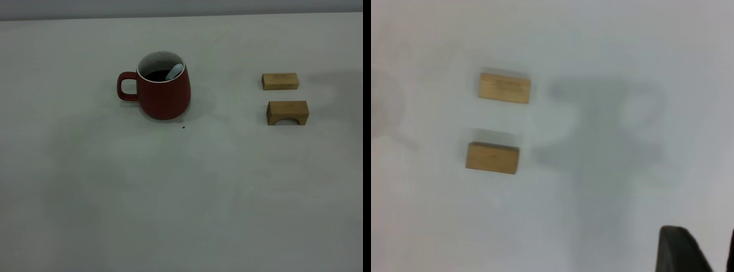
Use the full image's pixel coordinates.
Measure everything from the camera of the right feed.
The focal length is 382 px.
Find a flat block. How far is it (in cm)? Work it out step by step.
Pixel: (504, 88)
Opposite edges: (478, 84), (529, 91)
Apparent span = sqrt((529 - 478)^2 + (91 - 84)^2) = 51 px
Physical span ≈ 6.4 cm
Distance = focal length * physical span / apparent span = 382 * 6.4 / 51 = 47.9 cm
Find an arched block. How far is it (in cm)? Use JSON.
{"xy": [492, 158], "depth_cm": 46.6}
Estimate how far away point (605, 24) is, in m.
0.490
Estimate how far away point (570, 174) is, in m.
0.504
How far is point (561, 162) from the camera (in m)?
0.501
